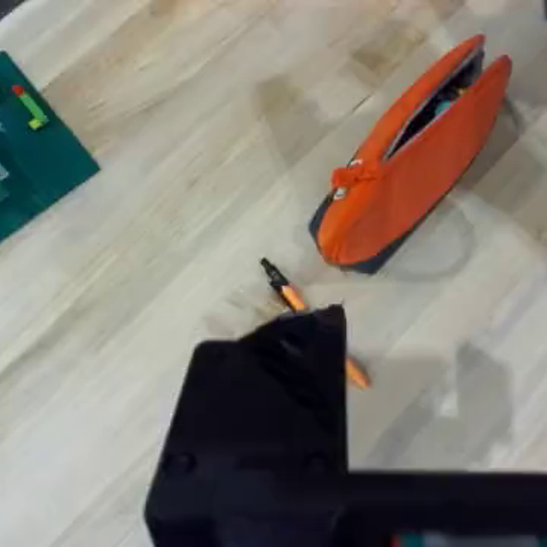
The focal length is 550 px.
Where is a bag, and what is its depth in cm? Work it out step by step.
Position in the image: (414, 152)
Edges: (324, 258), (499, 56)
Span in pixels = √((499 - 324)² + (258 - 56)²) = 267 px
True span ≈ 22.2 cm
Depth = focal length · true span / span in pixels = 550 · 22.2 / 267 = 45.7 cm
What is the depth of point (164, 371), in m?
0.477
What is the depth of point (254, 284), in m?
0.496
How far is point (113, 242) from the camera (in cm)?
50.0
